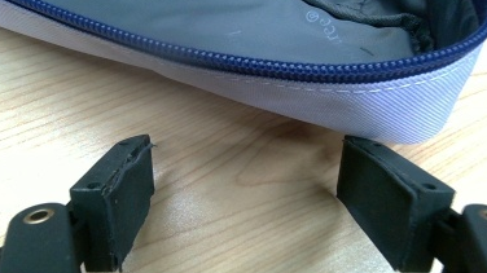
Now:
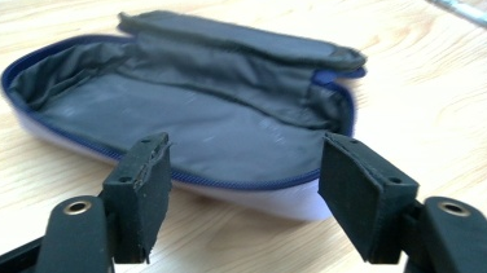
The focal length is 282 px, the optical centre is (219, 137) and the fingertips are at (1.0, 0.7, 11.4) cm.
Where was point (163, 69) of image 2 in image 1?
out of view
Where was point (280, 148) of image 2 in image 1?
[335, 48]
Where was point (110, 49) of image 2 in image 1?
out of view
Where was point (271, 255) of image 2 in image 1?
[327, 194]
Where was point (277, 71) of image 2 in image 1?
out of view
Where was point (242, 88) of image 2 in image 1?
out of view
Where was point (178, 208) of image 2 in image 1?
[195, 126]
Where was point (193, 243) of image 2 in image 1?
[217, 174]
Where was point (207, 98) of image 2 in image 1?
out of view
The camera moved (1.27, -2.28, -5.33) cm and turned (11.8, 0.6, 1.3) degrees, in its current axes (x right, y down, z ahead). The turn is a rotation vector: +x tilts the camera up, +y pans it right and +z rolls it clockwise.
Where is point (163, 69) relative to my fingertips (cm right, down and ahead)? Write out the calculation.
Match in image 1: out of view, so can't triangulate
Depth ≈ 24.0 cm
Right of the camera = (x - centre x) × depth / focal length = (163 - 219) × 24.0 / 282 = -4.8 cm
Down from the camera = (y - centre y) × depth / focal length = (69 - 137) × 24.0 / 282 = -5.8 cm
From the fingertips = (right, down, depth) - fingertips = (-4.8, -5.8, 24.0) - (1.0, 0.7, 11.4) = (-5.8, -6.5, 12.6) cm
Between the fingers? no
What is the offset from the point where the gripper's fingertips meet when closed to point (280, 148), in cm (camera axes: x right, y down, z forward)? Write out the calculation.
Match in image 1: (335, 48)
Lens distortion: small
Corrected for the turn = (335, 48) rotated by (-11.8, -0.6, -1.3) degrees = (325, 107)
Disparity in x = 325 - 280 = 45 px
Pixels from centre = 325 - 219 = 106 px
Depth = (focal length × move right - pixels from centre × move ahead) / disparity = (282 × 1.27 - 106 × (-5.33)) / 45 = (358.14 - (-564.98)) / 45 = 923.12 / 45 = 20.5 cm
Right of the camera = (x - centre x) × depth / focal length = (280 - 219) × 20.5 / 282 = 4.4 cm
Down from the camera = (y - centre y) × depth / focal length = (148 - 137) × 20.5 / 282 = 0.8 cm
From the fingertips = (right, down, depth) - fingertips = (4.4, 0.8, 20.5) - (1.0, 0.7, 11.4) = (3.4, 0.1, 9.1) cm
Between the fingers? no
